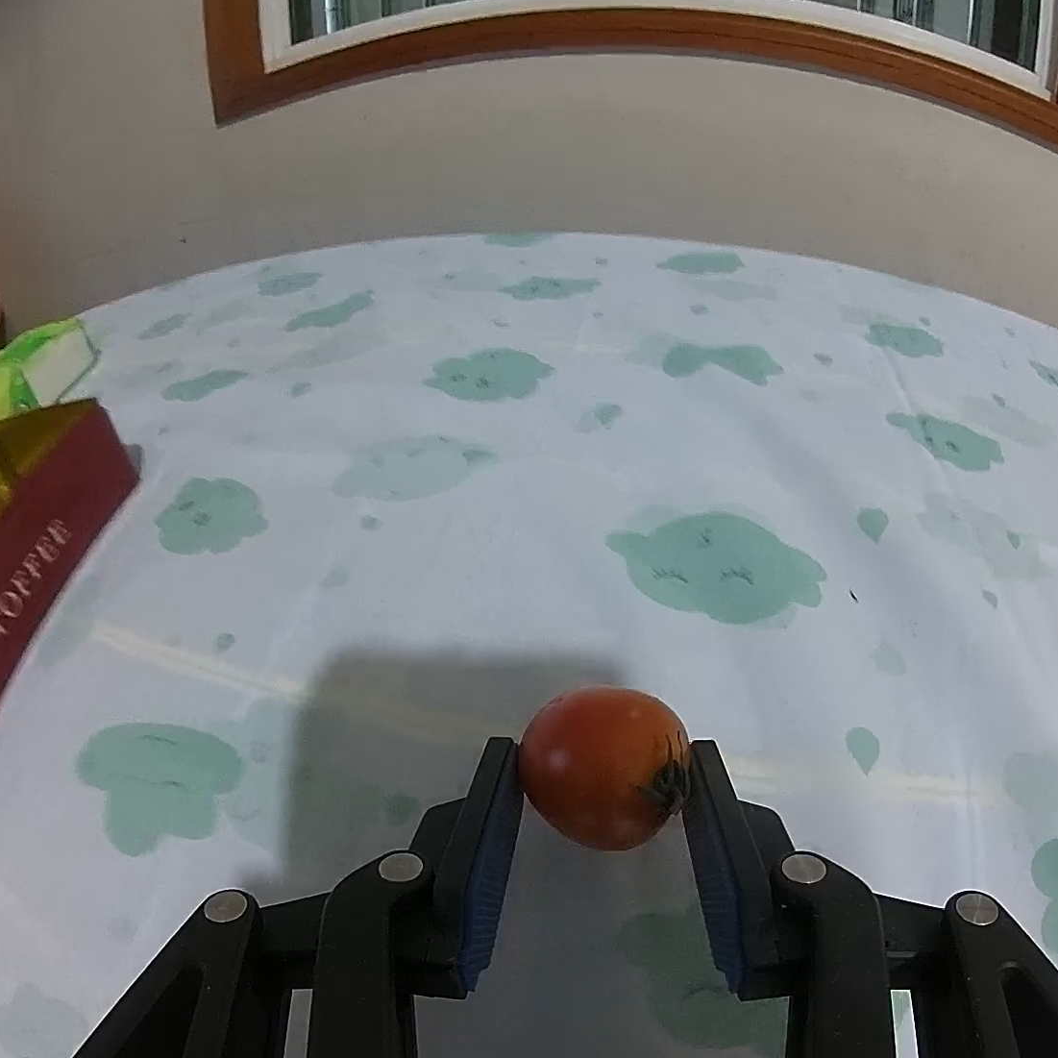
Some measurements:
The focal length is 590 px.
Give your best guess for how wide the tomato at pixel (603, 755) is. Around 3.2 cm, I'd say.
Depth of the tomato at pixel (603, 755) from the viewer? The camera is 10.3 cm from the tomato at pixel (603, 755).
